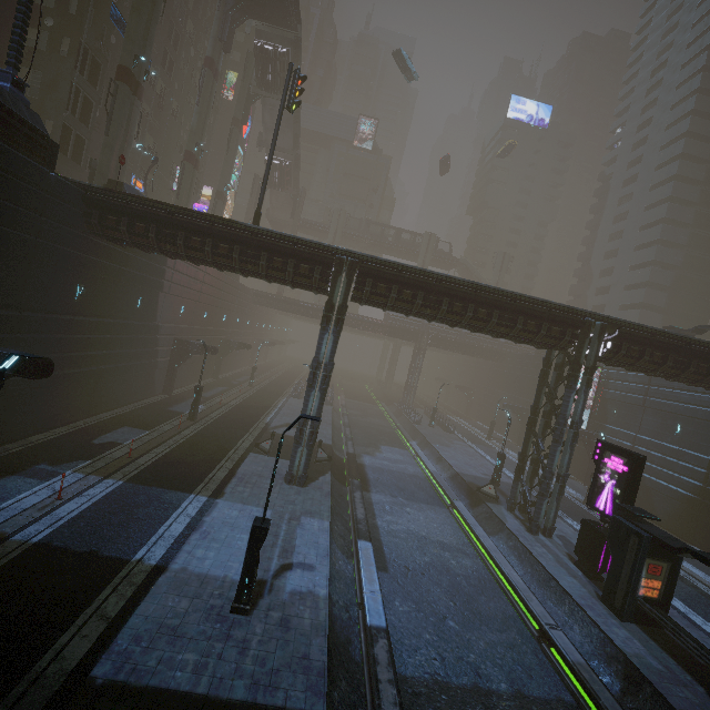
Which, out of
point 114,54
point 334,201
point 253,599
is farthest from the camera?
point 334,201

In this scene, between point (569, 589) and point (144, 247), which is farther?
point (144, 247)

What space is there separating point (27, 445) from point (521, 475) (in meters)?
25.7

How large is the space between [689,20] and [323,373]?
79795 millimetres

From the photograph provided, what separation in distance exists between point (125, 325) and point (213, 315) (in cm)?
1606

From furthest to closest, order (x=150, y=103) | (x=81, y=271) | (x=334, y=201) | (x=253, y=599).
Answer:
(x=334, y=201)
(x=150, y=103)
(x=81, y=271)
(x=253, y=599)

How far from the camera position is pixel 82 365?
1928 cm

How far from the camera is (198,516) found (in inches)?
540

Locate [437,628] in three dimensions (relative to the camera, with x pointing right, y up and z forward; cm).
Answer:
(288, -953, 1237)

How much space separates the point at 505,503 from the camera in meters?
23.2

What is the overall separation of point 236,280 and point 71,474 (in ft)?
109

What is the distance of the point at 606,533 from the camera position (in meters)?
15.8

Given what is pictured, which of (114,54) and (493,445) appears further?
(493,445)

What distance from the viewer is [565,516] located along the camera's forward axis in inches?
921

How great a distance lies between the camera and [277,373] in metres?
59.9

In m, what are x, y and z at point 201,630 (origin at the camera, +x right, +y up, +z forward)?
(-3.86, -6.92, 8.91)

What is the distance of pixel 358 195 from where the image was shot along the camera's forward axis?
2980 inches

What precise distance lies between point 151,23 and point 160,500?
1237 inches

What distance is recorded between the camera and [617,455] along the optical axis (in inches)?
639

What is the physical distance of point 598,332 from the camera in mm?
18953

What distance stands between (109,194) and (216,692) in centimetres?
1967

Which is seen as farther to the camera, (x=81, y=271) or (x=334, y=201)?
(x=334, y=201)

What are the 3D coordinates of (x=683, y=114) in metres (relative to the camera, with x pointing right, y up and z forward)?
(46.13, 33.68, 49.78)
